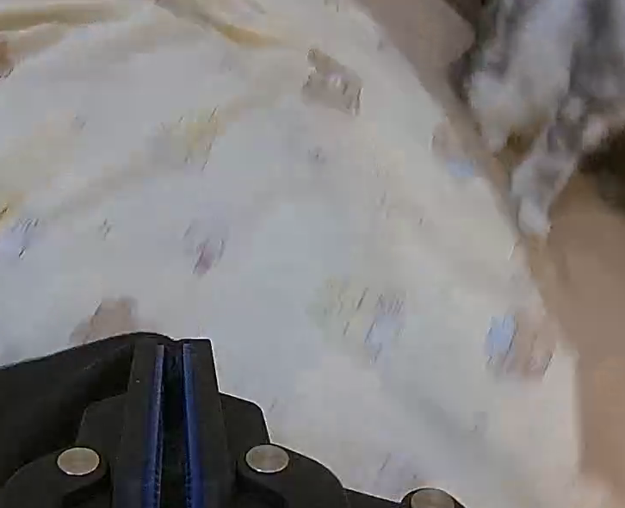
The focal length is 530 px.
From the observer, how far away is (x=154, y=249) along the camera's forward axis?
31.9 cm

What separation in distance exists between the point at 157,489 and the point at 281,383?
23.3 centimetres

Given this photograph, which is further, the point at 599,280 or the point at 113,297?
the point at 599,280

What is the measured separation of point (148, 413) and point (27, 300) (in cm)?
23.5

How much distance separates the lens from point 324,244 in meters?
0.35

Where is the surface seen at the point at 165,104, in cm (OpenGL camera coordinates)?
(-10.9, 11.3, -37.7)

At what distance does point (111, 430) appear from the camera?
0.273 ft

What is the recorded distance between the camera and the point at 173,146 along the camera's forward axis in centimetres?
36.0

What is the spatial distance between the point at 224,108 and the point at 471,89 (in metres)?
0.25

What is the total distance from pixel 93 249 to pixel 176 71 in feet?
0.57

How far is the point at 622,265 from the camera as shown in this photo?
0.51 meters

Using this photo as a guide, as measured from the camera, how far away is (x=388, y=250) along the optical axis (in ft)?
1.21

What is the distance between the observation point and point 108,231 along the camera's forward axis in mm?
315

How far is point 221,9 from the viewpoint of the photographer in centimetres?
44.8

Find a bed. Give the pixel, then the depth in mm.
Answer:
[85,123], 343 mm

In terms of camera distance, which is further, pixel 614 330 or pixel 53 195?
pixel 614 330

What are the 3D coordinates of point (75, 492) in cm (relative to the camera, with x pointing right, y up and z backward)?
(-3.2, -3.6, -6.5)
